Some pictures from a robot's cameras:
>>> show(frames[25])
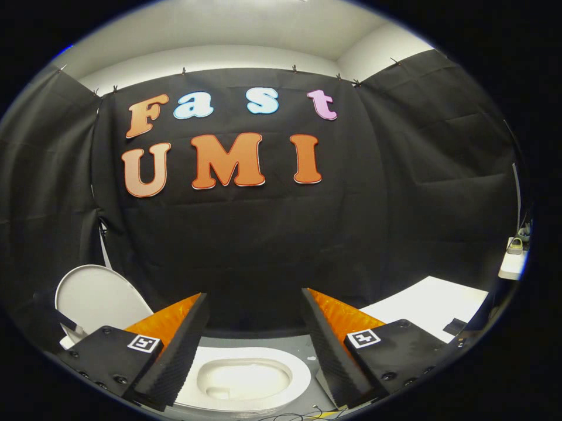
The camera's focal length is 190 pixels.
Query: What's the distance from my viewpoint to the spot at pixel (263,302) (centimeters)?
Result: The spot at pixel (263,302) sits about 110.4 cm away.
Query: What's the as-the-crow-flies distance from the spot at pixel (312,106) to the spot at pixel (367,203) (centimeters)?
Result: 89.2 cm
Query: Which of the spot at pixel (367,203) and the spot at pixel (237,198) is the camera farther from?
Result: The spot at pixel (367,203) lies farther out.
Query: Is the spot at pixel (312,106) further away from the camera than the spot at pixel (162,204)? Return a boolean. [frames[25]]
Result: True
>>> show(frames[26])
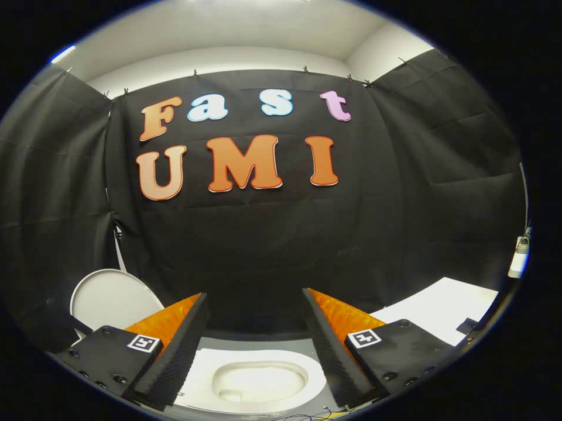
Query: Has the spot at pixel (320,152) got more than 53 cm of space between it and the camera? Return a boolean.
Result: True
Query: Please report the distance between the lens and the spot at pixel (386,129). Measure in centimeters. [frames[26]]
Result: It's roughly 127.7 cm from the lens.
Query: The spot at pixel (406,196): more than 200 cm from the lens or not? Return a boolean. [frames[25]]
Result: False
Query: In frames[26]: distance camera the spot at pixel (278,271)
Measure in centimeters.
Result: I'd say 107.4 cm.
